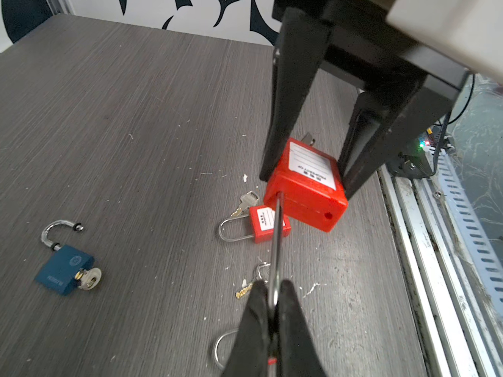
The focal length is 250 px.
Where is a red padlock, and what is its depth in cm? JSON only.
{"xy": [305, 176], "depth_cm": 12.7}
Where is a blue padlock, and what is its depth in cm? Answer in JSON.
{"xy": [68, 271], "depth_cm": 26.0}
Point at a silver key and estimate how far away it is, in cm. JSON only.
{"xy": [250, 198], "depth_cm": 35.4}
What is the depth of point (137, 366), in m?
0.232
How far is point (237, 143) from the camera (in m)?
0.415
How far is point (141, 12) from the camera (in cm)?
65.2
